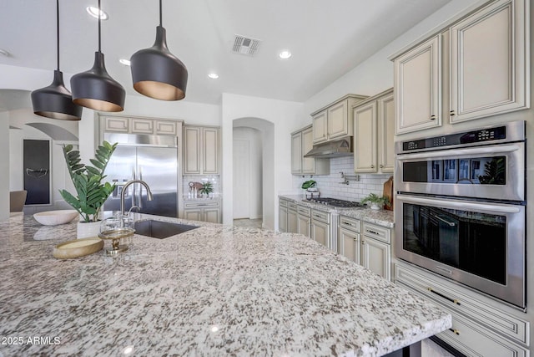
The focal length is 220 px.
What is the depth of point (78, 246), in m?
1.12
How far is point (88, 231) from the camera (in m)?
1.34
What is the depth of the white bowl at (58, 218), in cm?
185.2
